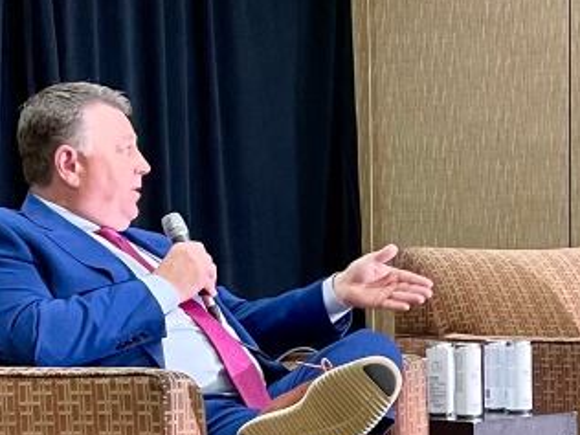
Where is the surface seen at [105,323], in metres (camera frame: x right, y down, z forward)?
(-0.28, 0.16, 2.43)

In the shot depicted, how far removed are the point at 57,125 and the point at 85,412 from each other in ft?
2.01

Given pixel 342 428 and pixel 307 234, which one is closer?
pixel 342 428

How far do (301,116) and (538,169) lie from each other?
0.87 m

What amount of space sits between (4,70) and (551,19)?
2.10m

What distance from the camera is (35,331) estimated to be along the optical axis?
7.93 ft

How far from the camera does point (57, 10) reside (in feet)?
15.3

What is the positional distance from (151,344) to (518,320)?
147cm

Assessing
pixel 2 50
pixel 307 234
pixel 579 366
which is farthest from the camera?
pixel 307 234

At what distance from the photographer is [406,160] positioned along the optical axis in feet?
19.5

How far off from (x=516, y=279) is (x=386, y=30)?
2.33 metres

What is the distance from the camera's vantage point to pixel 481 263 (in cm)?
386

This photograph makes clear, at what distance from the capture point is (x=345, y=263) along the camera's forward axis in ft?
19.4

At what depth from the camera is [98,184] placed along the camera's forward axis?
8.91 feet

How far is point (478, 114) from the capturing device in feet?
19.0

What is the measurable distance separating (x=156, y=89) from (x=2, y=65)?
2.25ft

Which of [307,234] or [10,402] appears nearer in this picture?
[10,402]

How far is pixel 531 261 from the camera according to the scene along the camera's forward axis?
12.8 feet

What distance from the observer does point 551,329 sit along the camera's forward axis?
12.4 ft

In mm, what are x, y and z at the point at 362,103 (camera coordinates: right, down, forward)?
(273, -426, 6026)

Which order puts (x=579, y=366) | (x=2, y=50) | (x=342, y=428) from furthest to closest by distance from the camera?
(x=2, y=50)
(x=579, y=366)
(x=342, y=428)

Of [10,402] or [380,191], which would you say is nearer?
[10,402]

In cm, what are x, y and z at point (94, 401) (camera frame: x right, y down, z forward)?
(-28, 26, 226)
